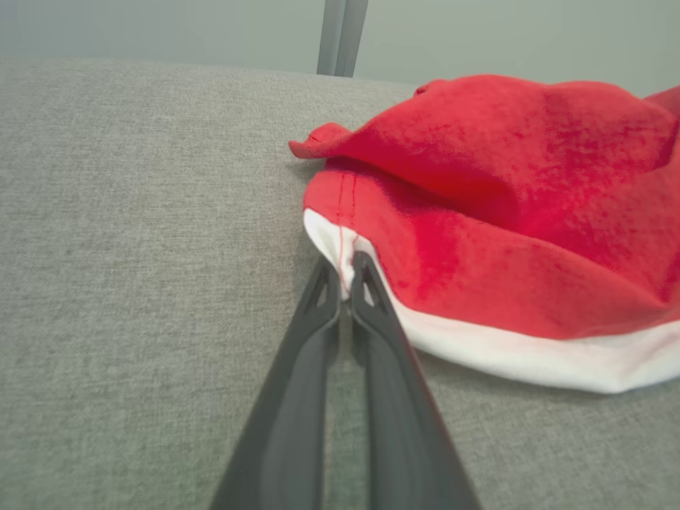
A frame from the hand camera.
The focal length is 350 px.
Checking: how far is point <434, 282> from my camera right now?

I'd estimate 0.128 metres.

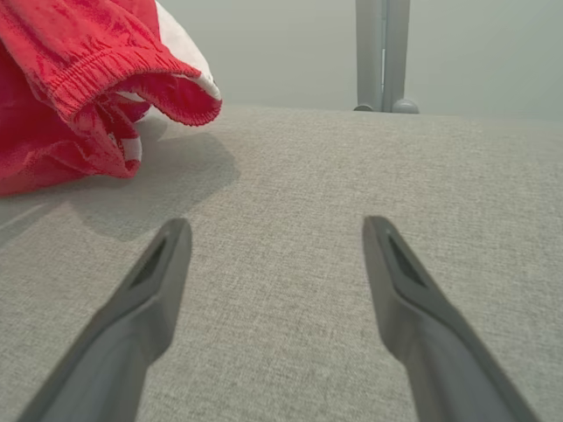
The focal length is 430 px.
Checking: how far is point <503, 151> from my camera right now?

I'd estimate 0.292 metres.

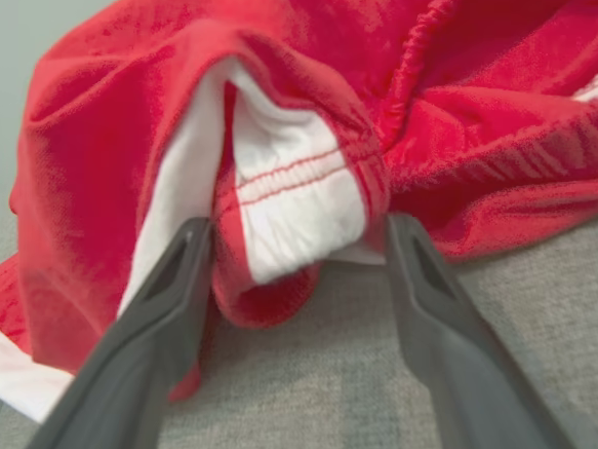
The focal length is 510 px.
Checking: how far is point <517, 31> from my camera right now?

I'd estimate 0.136 metres.

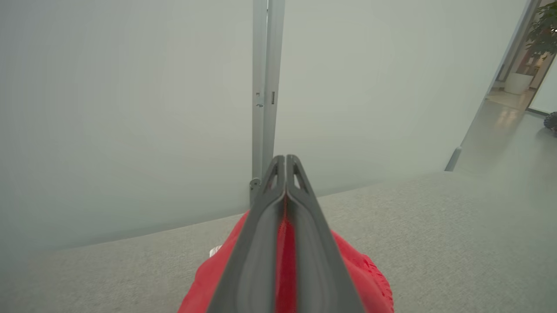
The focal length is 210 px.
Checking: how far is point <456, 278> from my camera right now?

I'd estimate 0.262 metres.

